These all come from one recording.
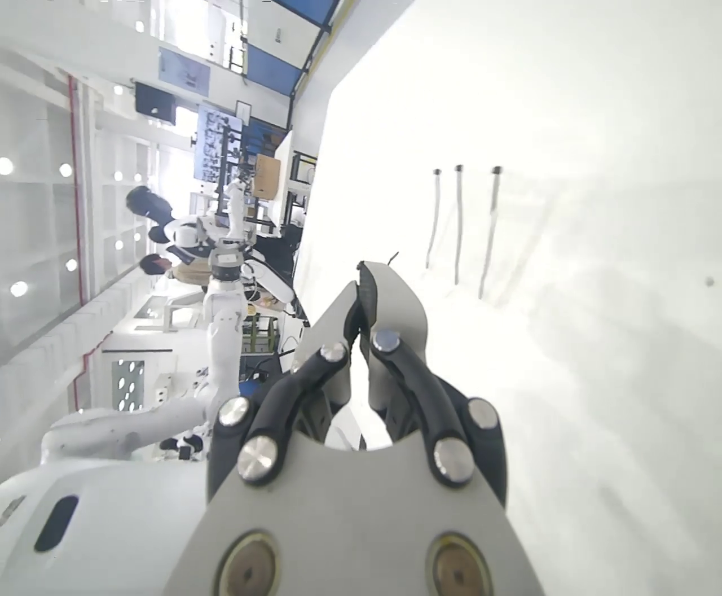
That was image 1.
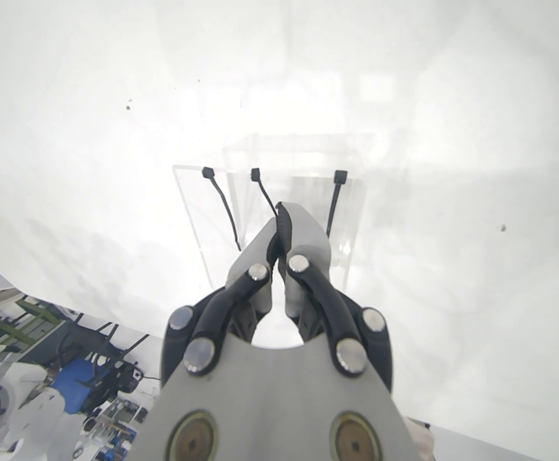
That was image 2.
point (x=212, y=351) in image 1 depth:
65.3 cm
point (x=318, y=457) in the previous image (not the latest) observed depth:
6.1 cm
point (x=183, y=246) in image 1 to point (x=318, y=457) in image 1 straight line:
198.0 cm
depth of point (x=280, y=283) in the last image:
18.6 cm
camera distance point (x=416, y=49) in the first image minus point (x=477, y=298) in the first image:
12.0 cm
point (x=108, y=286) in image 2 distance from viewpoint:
30.2 cm
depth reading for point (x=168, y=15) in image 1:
400.7 cm
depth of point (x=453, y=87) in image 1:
26.9 cm
